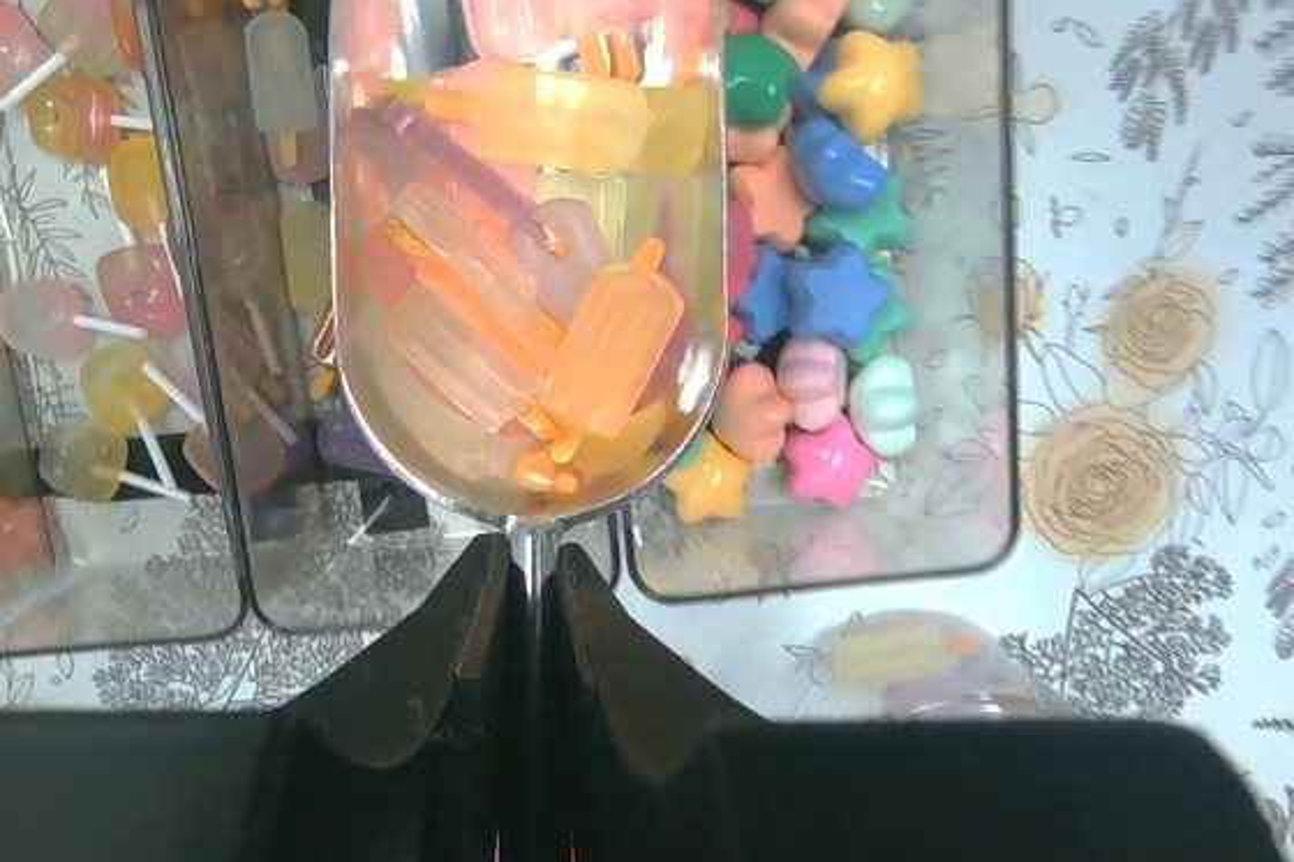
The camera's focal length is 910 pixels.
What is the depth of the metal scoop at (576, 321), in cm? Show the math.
Real size ≈ 5.6 cm
Edges: (336, 324), (727, 320)
Size in the image = √((727 − 336)² + (324 − 320)²) = 391 px
Distance = focal length × real size / size in the image = 910 × 5.6 / 391 = 13.0 cm
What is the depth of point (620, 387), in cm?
13.0
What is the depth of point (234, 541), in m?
0.19
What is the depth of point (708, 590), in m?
0.25
